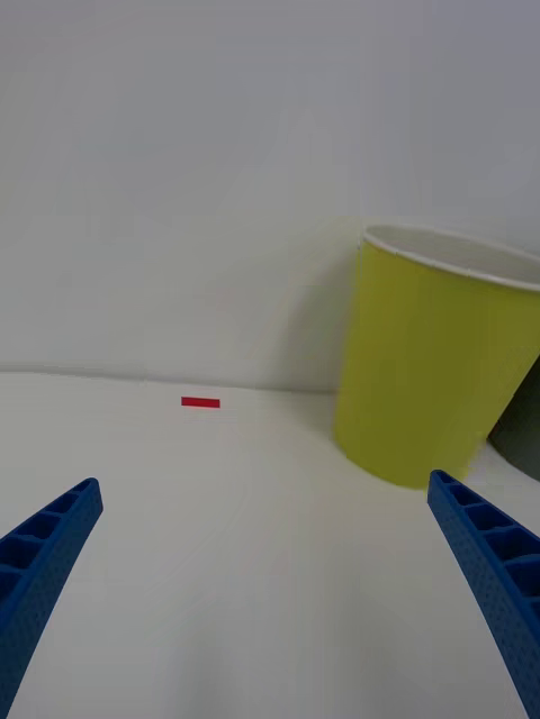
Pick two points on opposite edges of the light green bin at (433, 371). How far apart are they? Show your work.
True span ≈ 28.7 cm
Edges: (422, 489), (457, 237)
Span in the image = √((457 - 422)² + (489 - 237)²) = 254 px
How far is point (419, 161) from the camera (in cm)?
47.3
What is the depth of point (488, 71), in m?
0.442
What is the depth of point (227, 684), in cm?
26.0
